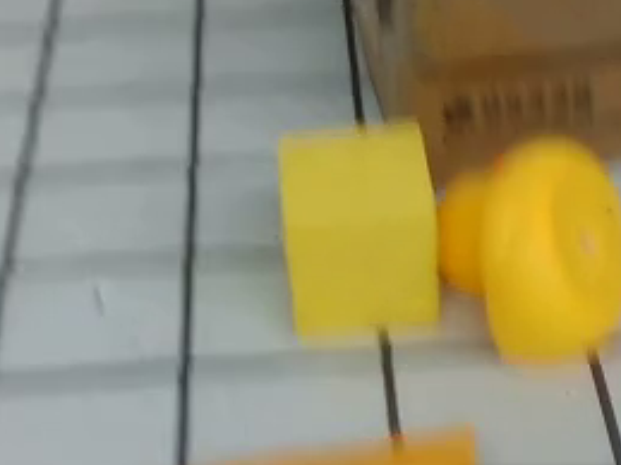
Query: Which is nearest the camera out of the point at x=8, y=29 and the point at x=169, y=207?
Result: The point at x=169, y=207.
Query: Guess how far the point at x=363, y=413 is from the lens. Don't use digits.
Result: Three hundred thirty millimetres.
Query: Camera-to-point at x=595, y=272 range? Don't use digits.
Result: Three hundred thirty-one millimetres.
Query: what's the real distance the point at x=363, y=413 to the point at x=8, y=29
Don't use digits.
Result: Two hundred seven millimetres.
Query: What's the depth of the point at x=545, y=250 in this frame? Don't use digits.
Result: Three hundred twenty-one millimetres.
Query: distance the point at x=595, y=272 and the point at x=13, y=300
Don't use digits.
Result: One hundred forty-five millimetres.
